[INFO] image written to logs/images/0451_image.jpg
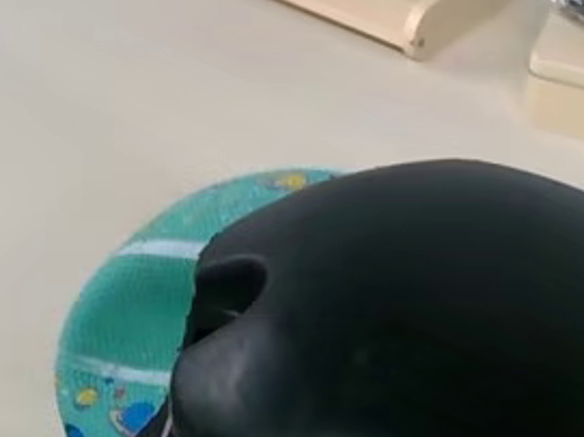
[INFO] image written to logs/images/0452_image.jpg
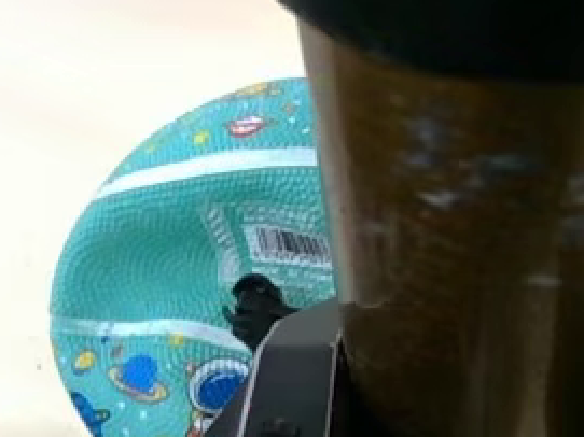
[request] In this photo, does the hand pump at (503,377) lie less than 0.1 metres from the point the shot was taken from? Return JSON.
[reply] {"result": true}
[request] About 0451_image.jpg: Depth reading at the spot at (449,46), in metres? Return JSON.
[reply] {"result_m": 0.647}
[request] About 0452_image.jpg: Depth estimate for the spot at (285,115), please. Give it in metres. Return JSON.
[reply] {"result_m": 0.256}
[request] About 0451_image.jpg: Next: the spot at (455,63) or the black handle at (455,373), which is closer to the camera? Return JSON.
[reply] {"result": "black handle at (455,373)"}
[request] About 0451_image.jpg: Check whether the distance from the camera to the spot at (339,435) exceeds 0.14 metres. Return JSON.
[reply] {"result": false}
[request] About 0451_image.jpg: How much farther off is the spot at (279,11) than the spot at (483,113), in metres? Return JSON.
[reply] {"result_m": 0.113}
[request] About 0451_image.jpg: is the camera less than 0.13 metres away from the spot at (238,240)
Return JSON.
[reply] {"result": true}
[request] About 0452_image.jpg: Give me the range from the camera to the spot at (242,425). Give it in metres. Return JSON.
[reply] {"result_m": 0.066}
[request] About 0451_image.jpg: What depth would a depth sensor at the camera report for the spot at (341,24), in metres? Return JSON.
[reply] {"result_m": 0.669}
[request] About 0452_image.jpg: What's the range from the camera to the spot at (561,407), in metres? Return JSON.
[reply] {"result_m": 0.064}
